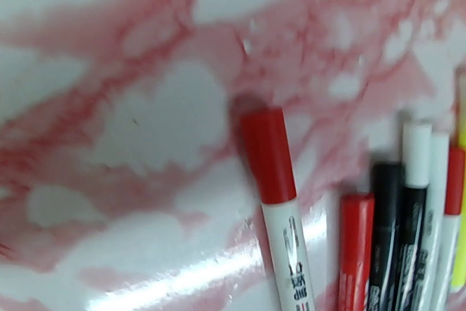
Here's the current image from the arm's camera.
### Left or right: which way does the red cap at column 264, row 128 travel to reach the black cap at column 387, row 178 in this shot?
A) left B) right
B

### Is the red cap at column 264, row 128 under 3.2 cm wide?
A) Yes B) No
A

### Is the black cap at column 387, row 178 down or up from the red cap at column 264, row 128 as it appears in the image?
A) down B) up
A

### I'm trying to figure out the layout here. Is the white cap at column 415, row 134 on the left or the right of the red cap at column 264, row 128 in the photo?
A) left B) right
B

